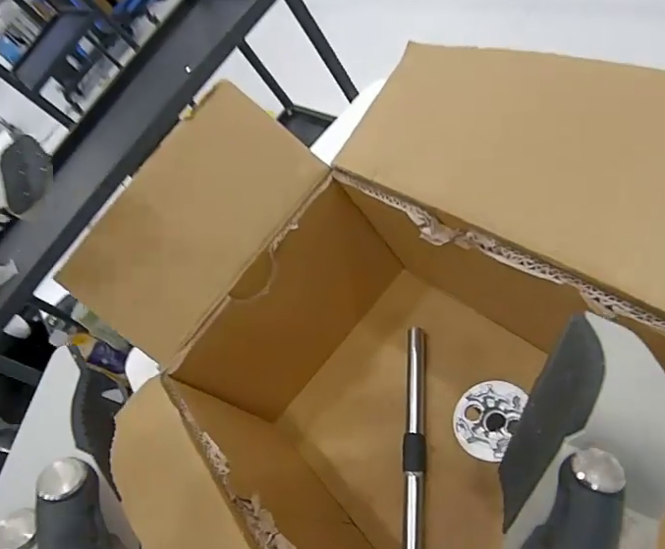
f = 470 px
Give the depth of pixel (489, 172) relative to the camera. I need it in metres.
0.30 metres.

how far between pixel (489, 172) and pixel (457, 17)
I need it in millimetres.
1694 millimetres.

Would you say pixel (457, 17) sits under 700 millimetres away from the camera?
No.

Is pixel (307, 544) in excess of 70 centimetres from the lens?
No.

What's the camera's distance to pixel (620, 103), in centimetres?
26 centimetres.

